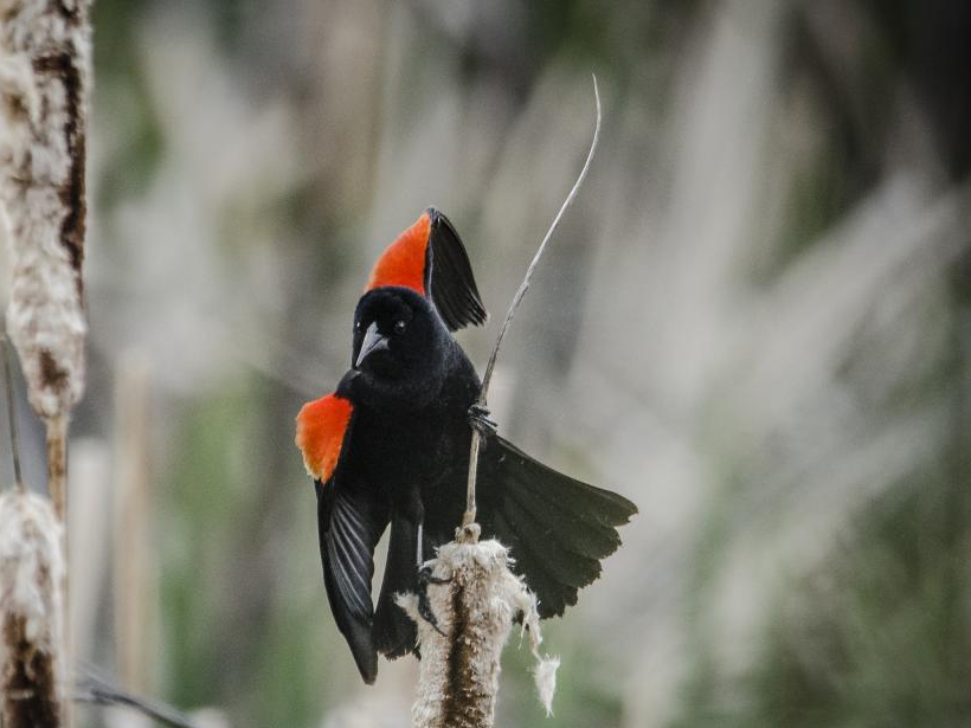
Input: Can you estimate how wide the red-winged blackbird located at (429, 456) actually is? I need it in inches. Use a full sentence.
Output: The width of the red-winged blackbird located at (429, 456) is 5.2 inches.
Input: Find the depth of the red-winged blackbird located at (429, 456). I need it in inches. Use a full sentence.
Output: By my estimate, the red-winged blackbird located at (429, 456) is 17.1 inches from the camera.
Input: How much length does the thin twig located at (512, 314) have? I need it in inches. Use a full sentence.
Output: The overall length of the thin twig located at (512, 314) works out to 7.2 inches.
